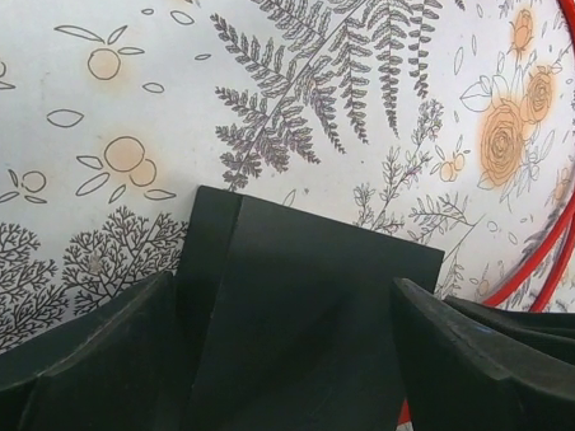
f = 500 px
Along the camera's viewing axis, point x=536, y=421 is 0.063 meters out.
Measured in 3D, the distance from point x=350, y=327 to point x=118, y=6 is 0.118 meters.
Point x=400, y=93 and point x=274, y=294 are 0.106 meters apart.
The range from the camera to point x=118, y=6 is 0.132 meters.
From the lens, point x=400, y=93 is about 0.203 meters away.
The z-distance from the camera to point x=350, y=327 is 0.165 meters.
